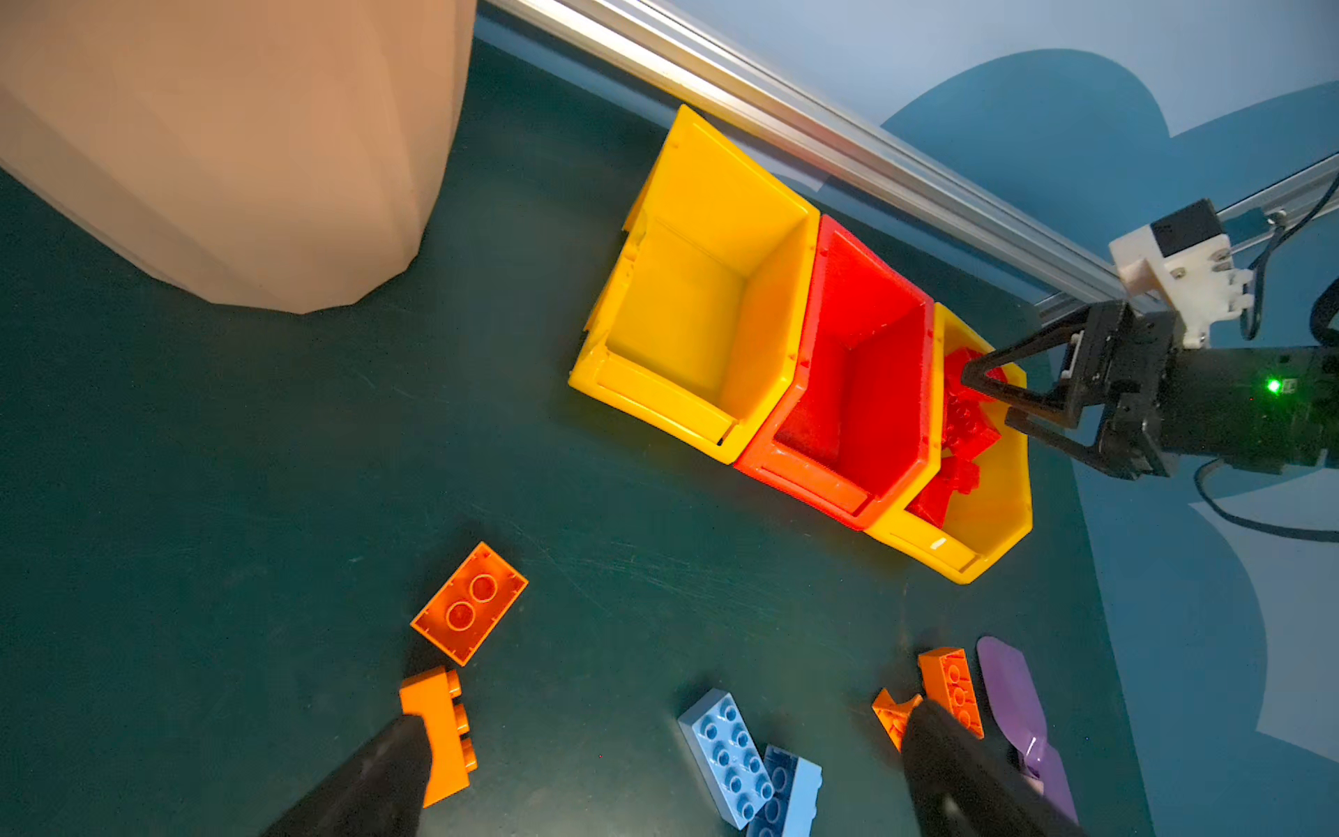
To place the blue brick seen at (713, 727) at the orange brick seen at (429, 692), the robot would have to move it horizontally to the left in the image.
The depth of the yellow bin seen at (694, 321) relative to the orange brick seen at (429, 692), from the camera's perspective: farther.
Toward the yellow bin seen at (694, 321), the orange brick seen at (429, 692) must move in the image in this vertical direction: up.
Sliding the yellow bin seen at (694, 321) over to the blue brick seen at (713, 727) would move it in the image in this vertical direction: down.
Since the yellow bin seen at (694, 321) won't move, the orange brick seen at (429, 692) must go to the right in the image to meet it.
